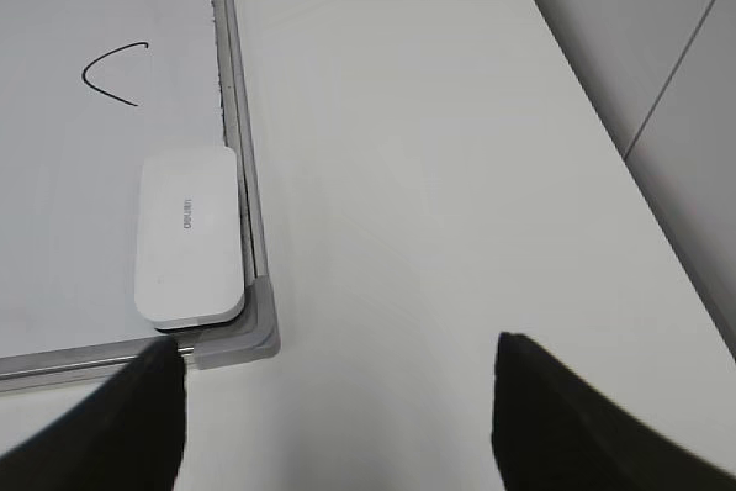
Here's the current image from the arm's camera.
State the lateral offset of the eraser at pixel (191, 235) with respect to the gripper tips. Tell me briefly.
Answer: Roughly 83 millimeters left for the eraser at pixel (191, 235).
What is the forward (approach-axis) distance from the jaw tips to the eraser at pixel (191, 235)? Tell me briefly.
Answer: 236 millimeters along the approach axis.
